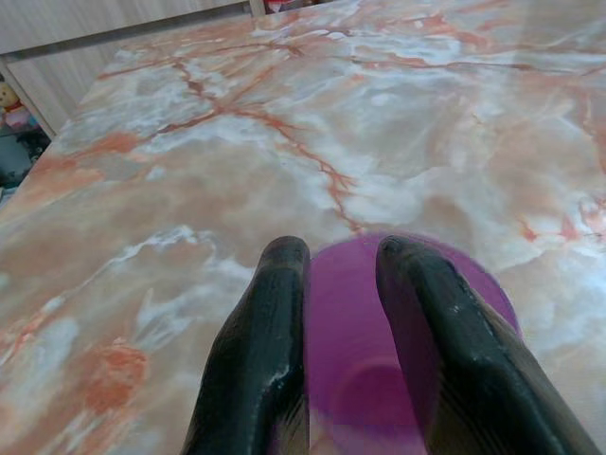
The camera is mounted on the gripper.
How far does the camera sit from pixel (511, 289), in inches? 8.5 in.
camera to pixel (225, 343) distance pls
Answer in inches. 2.5 in.
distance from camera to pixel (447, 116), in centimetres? 35.1 cm.
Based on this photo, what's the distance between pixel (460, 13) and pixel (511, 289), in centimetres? 46.9 cm.
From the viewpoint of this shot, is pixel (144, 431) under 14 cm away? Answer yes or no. No.
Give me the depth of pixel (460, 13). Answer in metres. 0.534 m.
